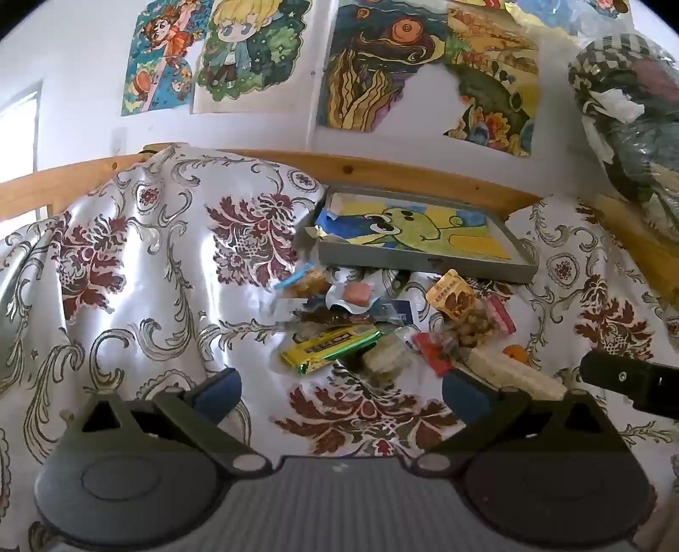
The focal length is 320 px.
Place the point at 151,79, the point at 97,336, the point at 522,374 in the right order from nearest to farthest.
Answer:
the point at 97,336 → the point at 522,374 → the point at 151,79

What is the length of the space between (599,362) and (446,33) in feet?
2.52

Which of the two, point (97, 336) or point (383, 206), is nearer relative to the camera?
point (97, 336)

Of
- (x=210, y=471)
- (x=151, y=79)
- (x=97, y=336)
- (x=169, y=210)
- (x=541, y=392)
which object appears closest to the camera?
(x=210, y=471)

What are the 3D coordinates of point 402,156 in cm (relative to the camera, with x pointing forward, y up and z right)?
(66.5, 31.9, 13.8)

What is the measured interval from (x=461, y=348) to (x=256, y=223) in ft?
1.09

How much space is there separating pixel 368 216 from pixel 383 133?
0.22 metres

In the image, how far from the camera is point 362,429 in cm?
25.6

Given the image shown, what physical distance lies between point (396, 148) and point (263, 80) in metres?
0.35

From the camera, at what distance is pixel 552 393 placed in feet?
0.86

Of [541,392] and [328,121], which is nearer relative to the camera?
[541,392]

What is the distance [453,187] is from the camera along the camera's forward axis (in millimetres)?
625

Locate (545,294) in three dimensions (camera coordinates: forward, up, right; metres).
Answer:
(0.433, 0.001, 0.328)

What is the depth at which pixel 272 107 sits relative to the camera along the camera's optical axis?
2.024 feet

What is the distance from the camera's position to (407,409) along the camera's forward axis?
0.29m

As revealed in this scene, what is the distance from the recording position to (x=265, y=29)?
52.6 centimetres

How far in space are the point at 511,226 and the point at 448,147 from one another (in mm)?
239

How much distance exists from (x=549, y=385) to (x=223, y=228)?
44.6 centimetres

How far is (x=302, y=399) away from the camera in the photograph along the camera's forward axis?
27.9 centimetres

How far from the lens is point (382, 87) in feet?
1.95

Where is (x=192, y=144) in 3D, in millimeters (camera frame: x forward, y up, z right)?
(650, 372, -370)

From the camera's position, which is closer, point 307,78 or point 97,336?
point 97,336

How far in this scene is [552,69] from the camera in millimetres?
521
